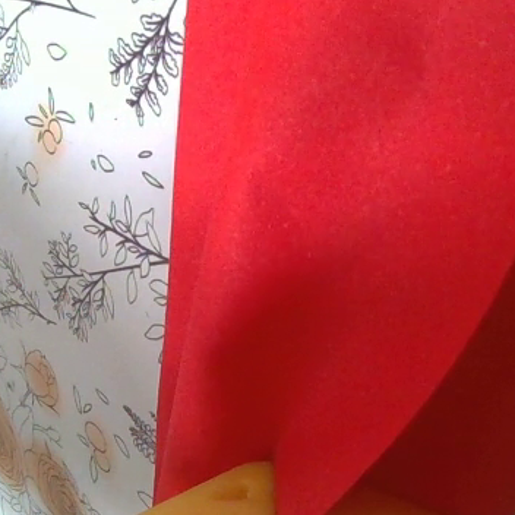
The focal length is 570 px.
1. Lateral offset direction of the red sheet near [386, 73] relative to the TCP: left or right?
right
